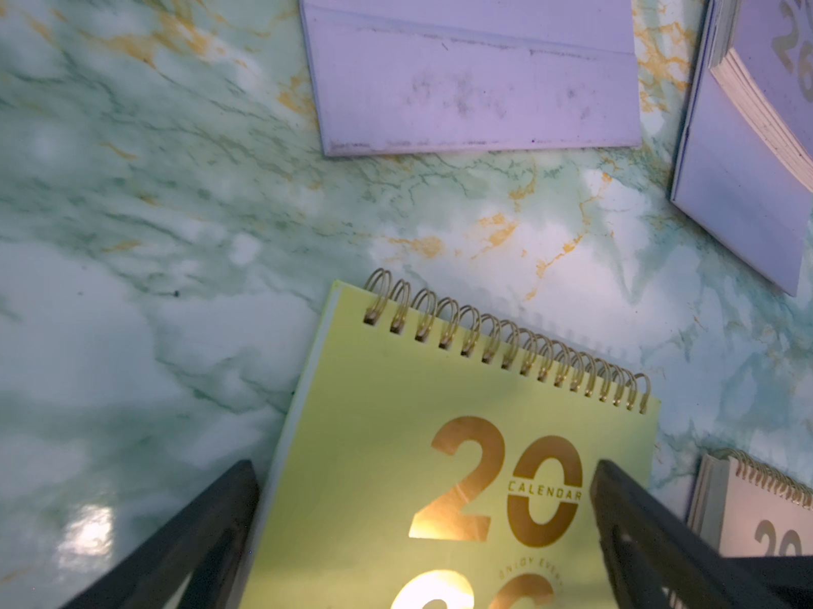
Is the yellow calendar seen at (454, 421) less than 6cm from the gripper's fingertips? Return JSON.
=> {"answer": true}
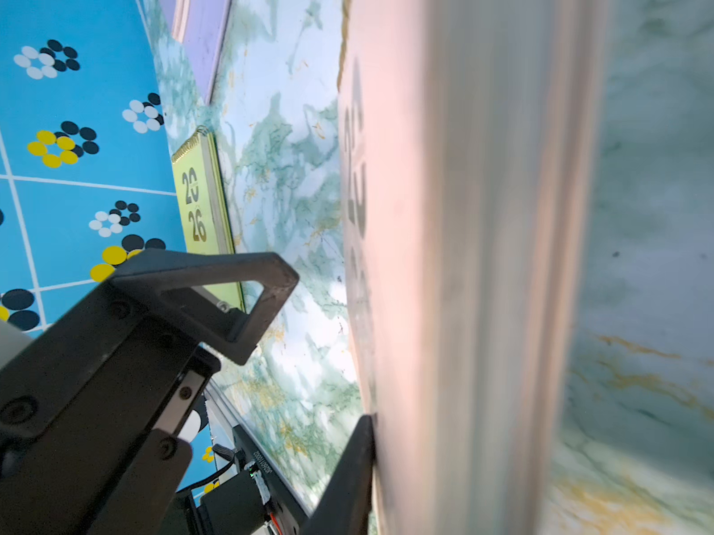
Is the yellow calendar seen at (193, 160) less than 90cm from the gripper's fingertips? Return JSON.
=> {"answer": true}
